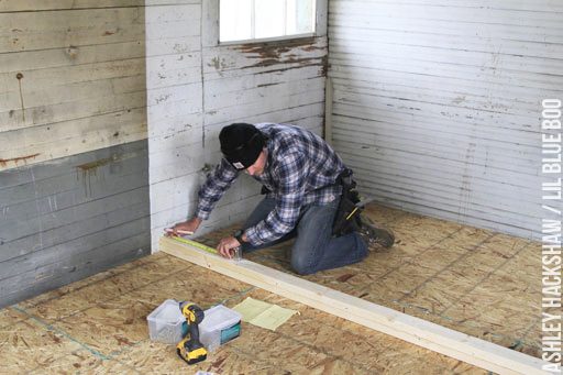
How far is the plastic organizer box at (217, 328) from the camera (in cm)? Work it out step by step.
Edges: (214, 306), (214, 351)
Real size ≈ 20.7 cm
Size in the image = 351 - 306 = 45 px
Focal length ≈ 690 px
Distance = focal length · real size / size in the image = 690 · 20.7 / 45 = 317.4 cm
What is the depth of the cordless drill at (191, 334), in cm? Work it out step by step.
Edges: (187, 301), (193, 364)
Real size ≈ 27.5 cm
Size in the image = √((193 - 187)² + (364 - 301)²) = 63 px
Distance = focal length · real size / size in the image = 690 · 27.5 / 63 = 301.2 cm
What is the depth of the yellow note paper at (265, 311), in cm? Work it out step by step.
Edges: (234, 306), (287, 321)
Real size ≈ 27.7 cm
Size in the image = √((287 - 234)² + (321 - 306)²) = 55 px
Distance = focal length · real size / size in the image = 690 · 27.7 / 55 = 347.5 cm
